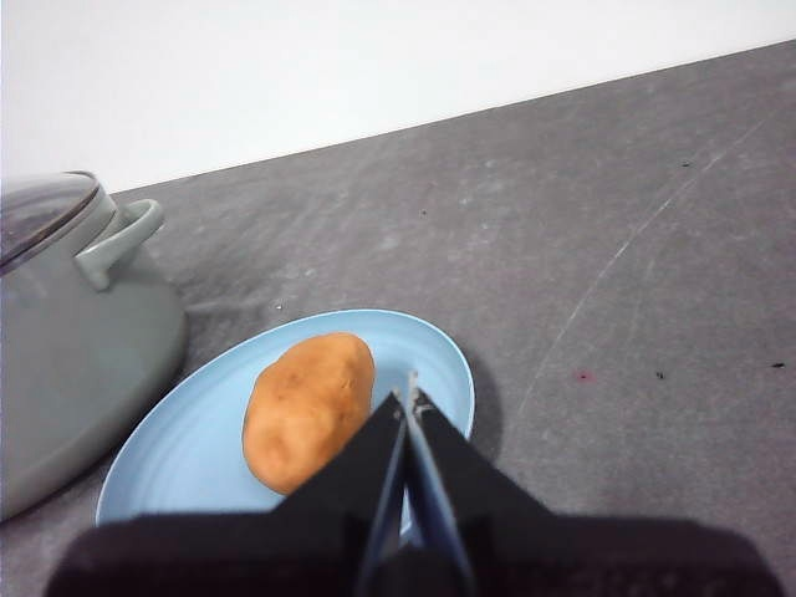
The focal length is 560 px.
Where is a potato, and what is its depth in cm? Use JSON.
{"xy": [307, 407], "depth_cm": 25.6}
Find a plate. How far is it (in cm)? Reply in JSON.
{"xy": [180, 463], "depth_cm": 31.8}
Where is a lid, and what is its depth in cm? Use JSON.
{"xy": [37, 204], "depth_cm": 43.0}
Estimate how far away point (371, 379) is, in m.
0.299
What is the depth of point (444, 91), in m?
0.748
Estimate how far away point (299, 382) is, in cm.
26.9
